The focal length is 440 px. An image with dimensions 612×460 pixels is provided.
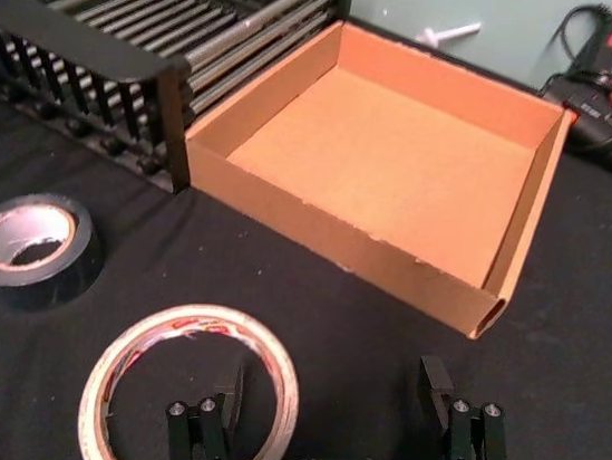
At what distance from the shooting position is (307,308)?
237mm

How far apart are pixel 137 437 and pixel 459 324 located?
0.546ft

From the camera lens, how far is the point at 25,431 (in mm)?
186

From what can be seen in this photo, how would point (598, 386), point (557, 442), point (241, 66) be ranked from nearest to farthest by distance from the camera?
point (557, 442) < point (598, 386) < point (241, 66)

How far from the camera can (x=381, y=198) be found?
0.975 feet

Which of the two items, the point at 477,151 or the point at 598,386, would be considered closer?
the point at 598,386

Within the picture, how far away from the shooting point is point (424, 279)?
0.739 ft

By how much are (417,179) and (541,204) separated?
0.087 m

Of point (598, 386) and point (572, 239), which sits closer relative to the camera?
point (598, 386)

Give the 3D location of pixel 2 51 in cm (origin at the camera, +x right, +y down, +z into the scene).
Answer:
(-20.7, -12.1, 30.4)

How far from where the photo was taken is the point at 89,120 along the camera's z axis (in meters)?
0.289

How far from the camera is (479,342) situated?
233 millimetres

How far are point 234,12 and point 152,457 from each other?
393mm

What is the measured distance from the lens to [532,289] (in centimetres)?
26.0

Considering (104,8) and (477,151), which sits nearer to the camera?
(477,151)

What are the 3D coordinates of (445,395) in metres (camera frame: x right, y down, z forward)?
(0.052, 0.062, 0.162)

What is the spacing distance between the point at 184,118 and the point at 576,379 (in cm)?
25.8

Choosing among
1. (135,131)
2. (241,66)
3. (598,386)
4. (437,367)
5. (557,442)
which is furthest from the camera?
(241,66)

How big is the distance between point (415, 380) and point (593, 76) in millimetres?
281

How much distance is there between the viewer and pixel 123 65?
8.46 inches

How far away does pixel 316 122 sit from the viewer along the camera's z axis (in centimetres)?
34.4

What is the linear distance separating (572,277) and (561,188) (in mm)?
85

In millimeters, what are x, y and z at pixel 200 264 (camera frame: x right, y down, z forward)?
(-60, 19, 249)
